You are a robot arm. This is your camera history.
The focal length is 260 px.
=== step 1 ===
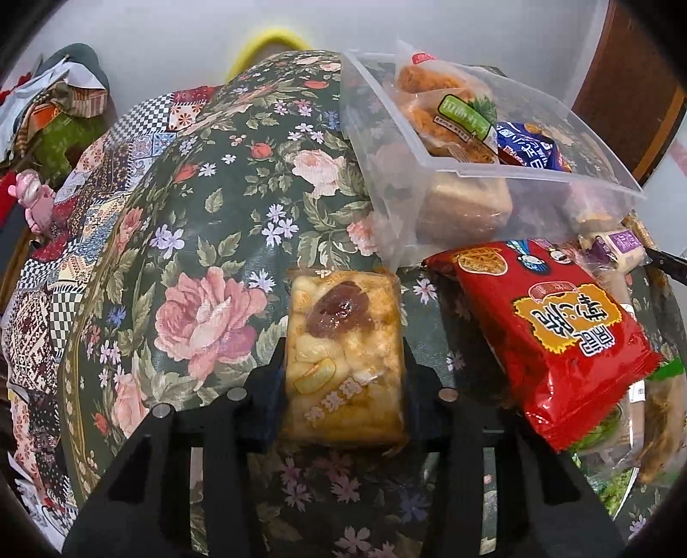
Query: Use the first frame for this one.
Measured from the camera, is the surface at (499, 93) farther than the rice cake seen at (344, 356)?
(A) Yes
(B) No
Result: A
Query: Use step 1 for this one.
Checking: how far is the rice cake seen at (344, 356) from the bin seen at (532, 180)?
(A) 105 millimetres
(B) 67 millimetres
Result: A
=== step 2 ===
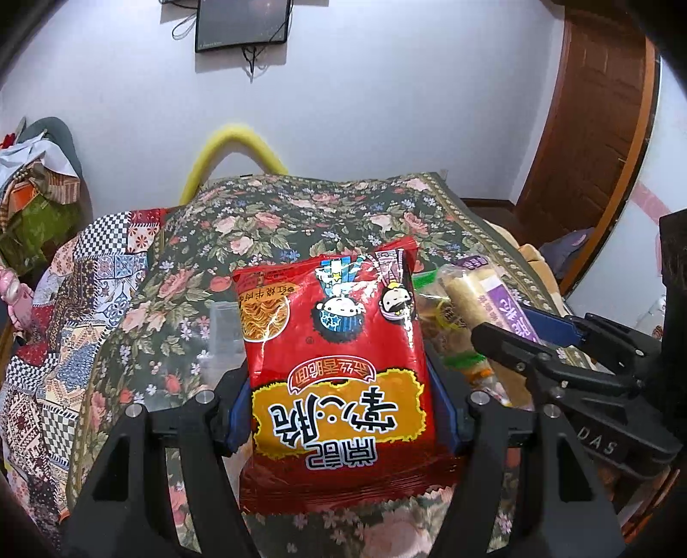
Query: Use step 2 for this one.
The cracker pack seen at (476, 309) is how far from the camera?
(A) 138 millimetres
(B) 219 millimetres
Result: A
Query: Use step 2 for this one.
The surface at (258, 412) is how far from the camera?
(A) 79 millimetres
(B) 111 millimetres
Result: A
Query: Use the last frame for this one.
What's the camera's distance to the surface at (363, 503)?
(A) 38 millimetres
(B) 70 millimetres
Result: B
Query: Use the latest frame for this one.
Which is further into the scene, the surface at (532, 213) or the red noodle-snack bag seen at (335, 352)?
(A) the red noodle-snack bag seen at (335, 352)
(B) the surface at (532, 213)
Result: B
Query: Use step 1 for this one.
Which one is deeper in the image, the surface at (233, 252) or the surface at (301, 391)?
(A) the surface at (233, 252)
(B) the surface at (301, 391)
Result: A
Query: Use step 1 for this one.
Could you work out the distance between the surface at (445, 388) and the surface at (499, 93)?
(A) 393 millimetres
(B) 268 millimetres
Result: B
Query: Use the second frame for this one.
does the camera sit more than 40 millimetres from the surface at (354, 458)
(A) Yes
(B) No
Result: A
